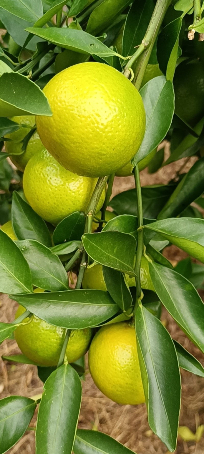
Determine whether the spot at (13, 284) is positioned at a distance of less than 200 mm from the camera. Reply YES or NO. NO
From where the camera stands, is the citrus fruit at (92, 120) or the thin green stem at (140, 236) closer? Weighing the citrus fruit at (92, 120) against the thin green stem at (140, 236) for camera distance, the nearer is the citrus fruit.
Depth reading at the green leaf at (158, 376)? The green leaf at (158, 376) appears at a camera distance of 334 mm.
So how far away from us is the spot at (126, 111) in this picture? The camera is separated from the spot at (126, 111) by 303 mm.
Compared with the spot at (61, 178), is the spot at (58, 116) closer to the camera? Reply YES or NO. YES
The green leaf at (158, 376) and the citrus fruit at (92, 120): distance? Between the green leaf at (158, 376) and the citrus fruit at (92, 120), the distance is 164 mm.
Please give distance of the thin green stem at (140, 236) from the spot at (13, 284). Going straight from the thin green stem at (140, 236) to the spot at (13, 284) covers 90 mm.
